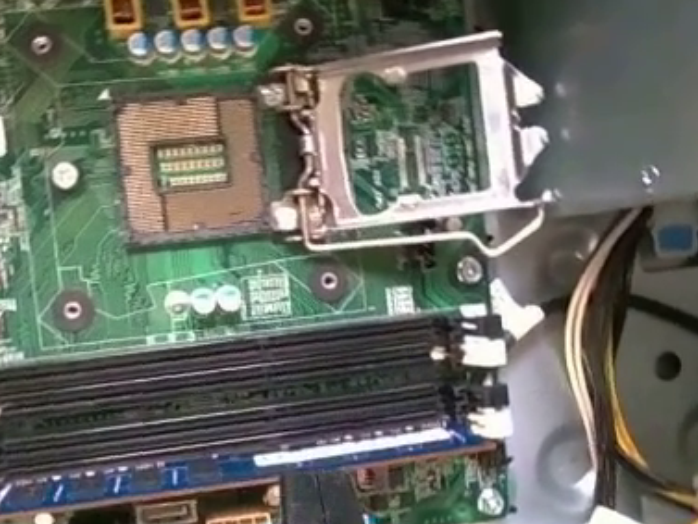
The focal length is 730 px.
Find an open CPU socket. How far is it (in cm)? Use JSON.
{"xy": [187, 167], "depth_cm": 20.9}
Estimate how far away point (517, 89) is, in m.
0.194
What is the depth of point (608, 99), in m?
0.168
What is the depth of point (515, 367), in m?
0.234
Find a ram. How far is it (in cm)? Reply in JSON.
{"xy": [224, 476], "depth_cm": 19.2}
